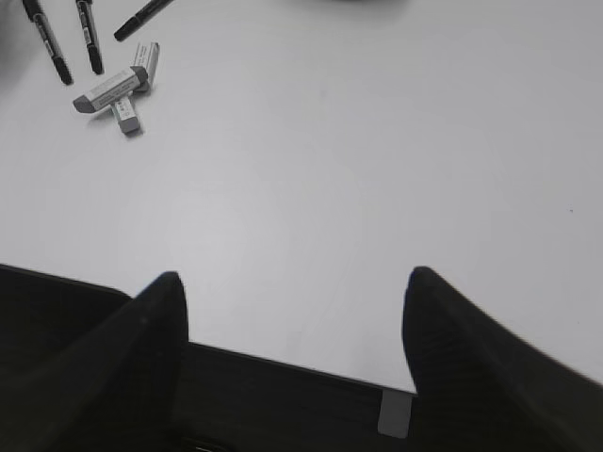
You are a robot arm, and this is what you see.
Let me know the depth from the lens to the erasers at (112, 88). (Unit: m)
Close to 0.390 m.
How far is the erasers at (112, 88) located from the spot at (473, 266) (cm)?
Somewhere around 32.2 cm.
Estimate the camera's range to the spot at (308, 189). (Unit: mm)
373 mm from the camera.
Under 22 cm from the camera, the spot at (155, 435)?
Yes.
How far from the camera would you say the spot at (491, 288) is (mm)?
336 mm, roughly.
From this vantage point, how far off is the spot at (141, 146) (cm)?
Looks like 39.2 cm.
